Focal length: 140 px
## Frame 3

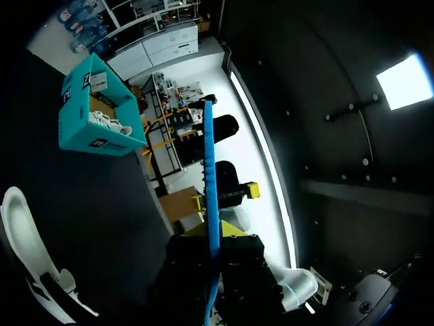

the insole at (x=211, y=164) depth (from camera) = 0.1 metres.
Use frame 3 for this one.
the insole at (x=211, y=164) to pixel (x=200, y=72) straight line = 4.1 metres.
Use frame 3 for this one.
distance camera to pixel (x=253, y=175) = 3.3 metres.
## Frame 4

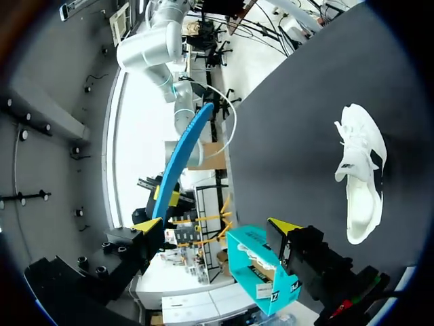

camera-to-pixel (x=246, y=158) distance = 0.8 metres.
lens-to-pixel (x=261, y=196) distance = 0.6 metres.
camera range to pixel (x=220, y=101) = 2.4 metres.
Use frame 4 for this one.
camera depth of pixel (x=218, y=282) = 2.6 metres.
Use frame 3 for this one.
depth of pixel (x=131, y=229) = 0.5 metres.
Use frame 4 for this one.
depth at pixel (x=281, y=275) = 0.3 metres.
